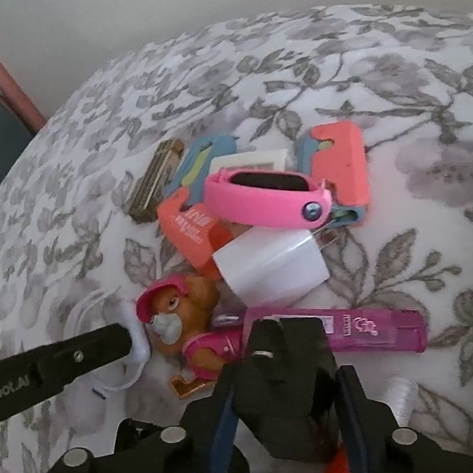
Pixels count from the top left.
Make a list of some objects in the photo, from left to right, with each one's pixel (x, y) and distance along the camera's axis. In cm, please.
brown bear toy: [178, 309], 15.2 cm
orange plastic clip: [196, 232], 18.2 cm
white plastic cap: [262, 266], 13.9 cm
pink wristband: [274, 199], 12.8 cm
orange plastic clip: [342, 163], 17.4 cm
white plastic cap: [400, 394], 12.5 cm

